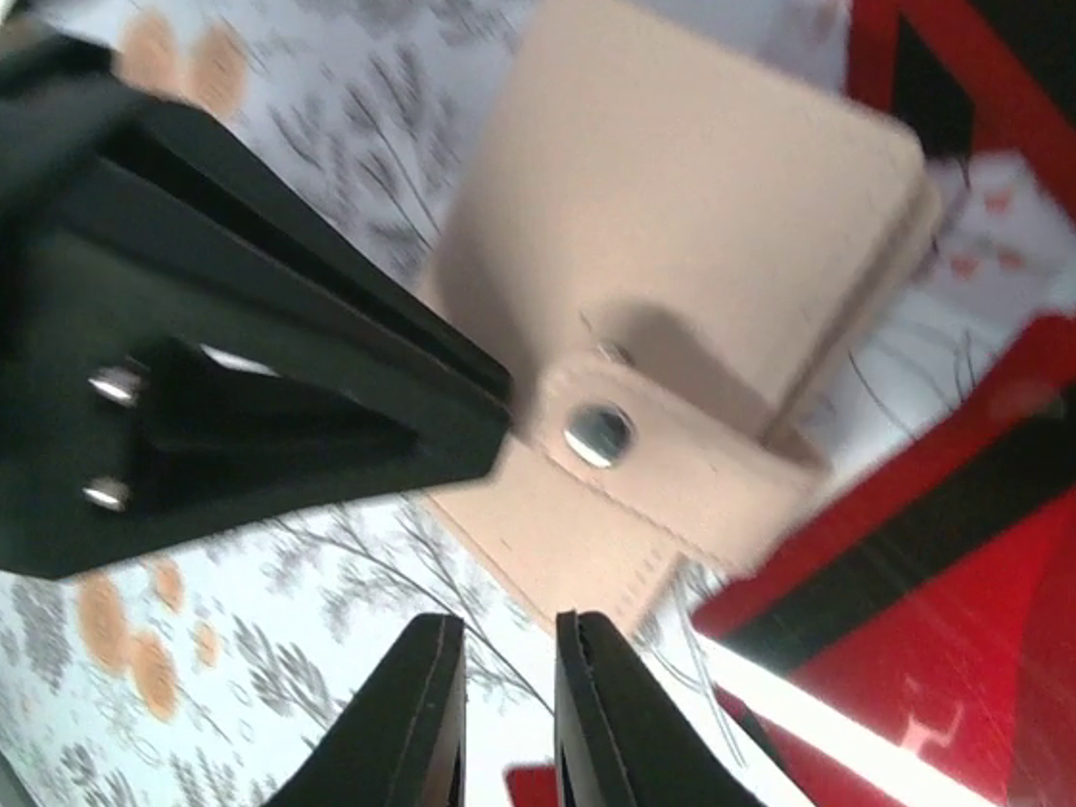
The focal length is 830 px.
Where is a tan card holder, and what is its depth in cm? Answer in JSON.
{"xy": [695, 217], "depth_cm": 12.5}
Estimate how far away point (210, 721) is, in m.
0.26
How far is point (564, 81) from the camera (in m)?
0.14
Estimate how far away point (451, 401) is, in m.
0.14
